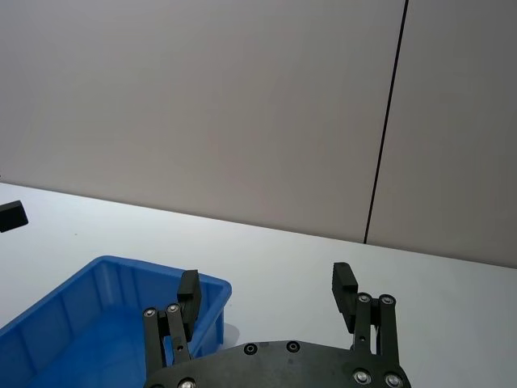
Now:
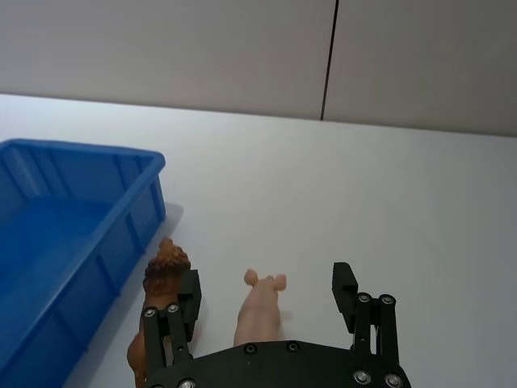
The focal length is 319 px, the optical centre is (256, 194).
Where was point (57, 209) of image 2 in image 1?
[128, 321]
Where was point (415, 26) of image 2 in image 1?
[452, 171]
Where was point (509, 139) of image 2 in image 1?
out of view
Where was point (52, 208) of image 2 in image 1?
[123, 318]
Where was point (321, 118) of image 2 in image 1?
[364, 241]
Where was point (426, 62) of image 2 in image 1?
[464, 201]
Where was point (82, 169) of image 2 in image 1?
[157, 287]
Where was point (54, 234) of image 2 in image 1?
[124, 347]
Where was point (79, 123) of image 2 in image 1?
[146, 230]
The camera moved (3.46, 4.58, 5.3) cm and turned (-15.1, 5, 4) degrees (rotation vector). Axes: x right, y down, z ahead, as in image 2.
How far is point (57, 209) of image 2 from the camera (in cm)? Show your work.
Same point in image 1: (128, 321)
Lens distortion: small
Corrected for the turn = (128, 321) rotated by (15.1, -5, -4) degrees = (111, 243)
Shift in x = 111 − 57 = 54 px
Pixels from centre = 111 − 256 = -145 px
Depth = (focal length × move right − pixels from centre × move ahead) ÷ shift = (319 × 3.46 − (-145) × 5.3) ÷ 54 = (1103.74 − (-768.5)) ÷ 54 = 1872.24 ÷ 54 = 34.7 cm
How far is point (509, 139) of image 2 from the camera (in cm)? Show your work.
Same point in image 1: out of view, so can't triangulate
Estimated depth ≈ 47.7 cm
